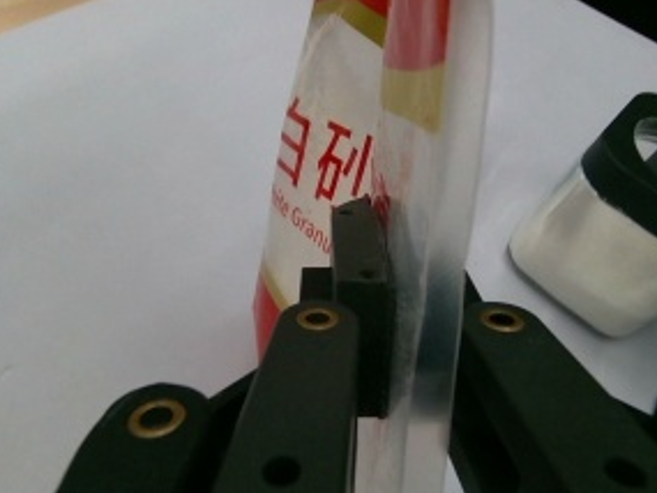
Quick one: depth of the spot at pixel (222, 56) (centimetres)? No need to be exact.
30 centimetres
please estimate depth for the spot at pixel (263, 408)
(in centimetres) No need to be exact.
6 centimetres
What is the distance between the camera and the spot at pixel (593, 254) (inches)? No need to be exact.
9 inches
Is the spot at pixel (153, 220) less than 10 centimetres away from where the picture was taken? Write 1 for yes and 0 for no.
0
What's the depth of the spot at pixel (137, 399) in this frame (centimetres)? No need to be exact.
6 centimetres
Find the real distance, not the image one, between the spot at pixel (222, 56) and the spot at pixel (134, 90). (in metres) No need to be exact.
0.06 metres
